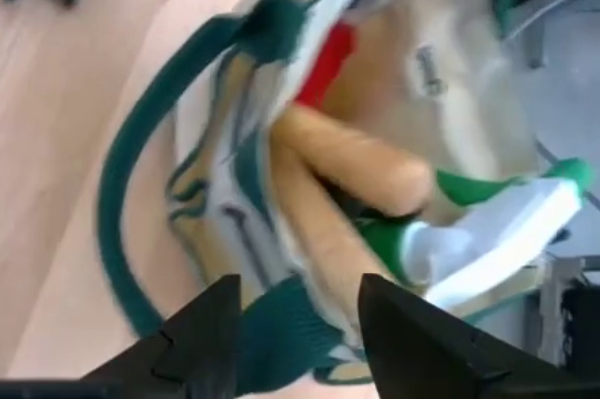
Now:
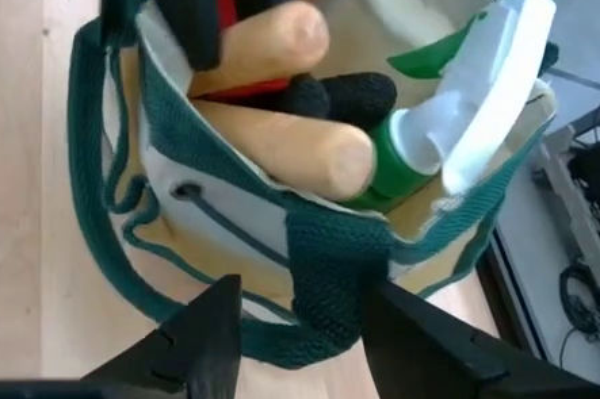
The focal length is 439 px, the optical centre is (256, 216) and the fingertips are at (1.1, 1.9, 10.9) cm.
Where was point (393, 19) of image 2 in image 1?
[453, 140]
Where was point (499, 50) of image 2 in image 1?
[515, 220]
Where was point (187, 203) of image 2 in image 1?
[229, 220]
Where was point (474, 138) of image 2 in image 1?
[463, 279]
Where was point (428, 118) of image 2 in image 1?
[438, 242]
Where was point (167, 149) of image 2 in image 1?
[236, 177]
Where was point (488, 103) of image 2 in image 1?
[486, 258]
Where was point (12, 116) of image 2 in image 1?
[106, 63]
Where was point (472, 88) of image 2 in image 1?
[482, 239]
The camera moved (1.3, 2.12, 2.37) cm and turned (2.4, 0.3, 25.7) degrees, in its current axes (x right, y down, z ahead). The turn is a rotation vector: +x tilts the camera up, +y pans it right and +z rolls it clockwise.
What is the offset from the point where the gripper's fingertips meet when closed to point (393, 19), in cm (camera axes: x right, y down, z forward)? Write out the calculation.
In image 1: (453, 140)
Lens distortion: small
Without the rotation = (453, 140) rotated by (-2.4, -0.3, -25.7) degrees = (401, 82)
Disparity in y = 82 - 19 = 63 px
Pixels from centre = 82 - 216 = -134 px
Depth = (focal length · move down - pixels from centre · move ahead) / disparity = (439 · 2.12 - (-134) · 2.37) / 63 = (930.68 - (-317.58)) / 63 = 1248.26 / 63 = 19.8 cm
Right of the camera = (x - centre x) · depth / focal length = (393 - 256) · 19.8 / 439 = 6.2 cm
Down from the camera = (y - centre y) · depth / focal length = (19 - 216) · 19.8 / 439 = -8.9 cm
From the fingertips = (right, down, depth) - fingertips = (6.2, -8.9, 19.8) - (1.1, 1.9, 10.9) = (5.1, -10.8, 8.9) cm
Would closing now pinch that exact spot? no
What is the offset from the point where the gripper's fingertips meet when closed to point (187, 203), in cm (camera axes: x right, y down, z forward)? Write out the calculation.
In image 1: (229, 220)
Lens distortion: small
Without the rotation = (229, 220) rotated by (-2.4, -0.3, -25.7) degrees = (235, 250)
Disparity in x = 235 - 187 = 48 px
Pixels from centre = 235 - 256 = -21 px
Depth = (focal length · move right - pixels from centre · move ahead) / disparity = (439 · 1.3 - (-21) · 2.37) / 48 = (570.7 - (-49.77)) / 48 = 620.47 / 48 = 12.9 cm
Right of the camera = (x - centre x) · depth / focal length = (187 - 256) · 12.9 / 439 = -2.0 cm
Down from the camera = (y - centre y) · depth / focal length = (203 - 216) · 12.9 / 439 = -0.4 cm
From the fingertips = (right, down, depth) - fingertips = (-2.0, -0.4, 12.9) - (1.1, 1.9, 10.9) = (-3.1, -2.3, 2.0) cm
Would closing now pinch that exact spot? no
